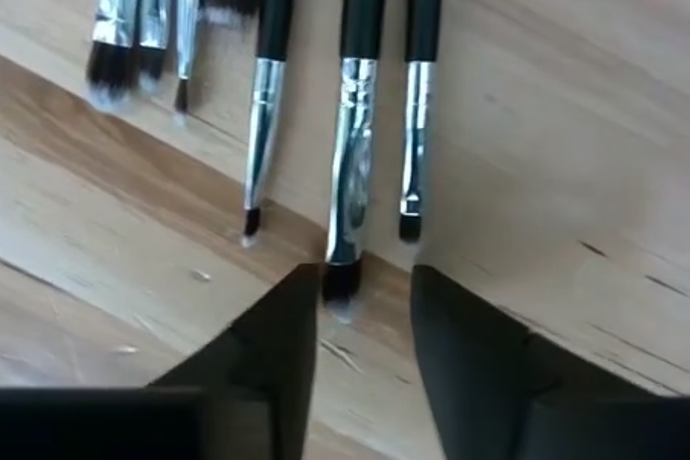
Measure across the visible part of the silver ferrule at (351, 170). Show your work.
Actual size ~ 4.1 cm
Edges: (345, 265), (359, 59)
Size in the image = sqrt((359 - 345)**2 + (265 - 59)**2) = 206 px
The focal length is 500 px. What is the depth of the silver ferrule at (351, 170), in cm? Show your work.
Distance = focal length * actual size / size in the image = 500 * 4.1 / 206 = 10.0 cm
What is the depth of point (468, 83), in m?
0.097
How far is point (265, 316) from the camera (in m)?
0.080
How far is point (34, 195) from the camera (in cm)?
11.0
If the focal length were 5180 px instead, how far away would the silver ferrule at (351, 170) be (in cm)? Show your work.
Distance = focal length * actual size / size in the image = 5180 * 4.1 / 206 = 103.1 cm
